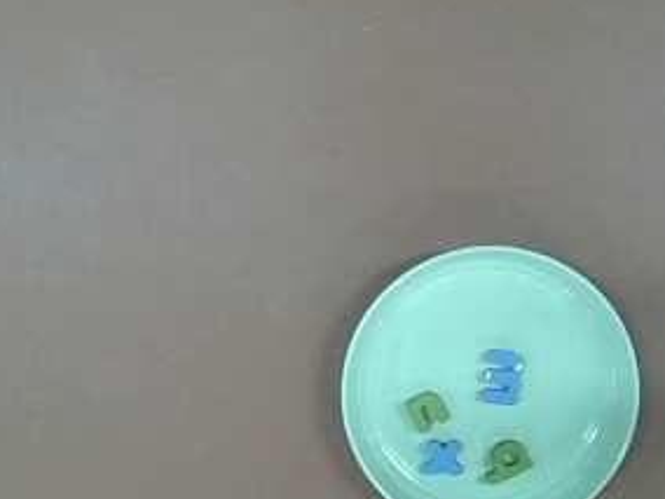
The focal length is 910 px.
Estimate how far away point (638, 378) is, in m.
0.635
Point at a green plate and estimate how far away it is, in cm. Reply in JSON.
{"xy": [499, 333], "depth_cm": 62.8}
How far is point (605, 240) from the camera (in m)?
0.628
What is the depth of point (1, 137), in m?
0.627
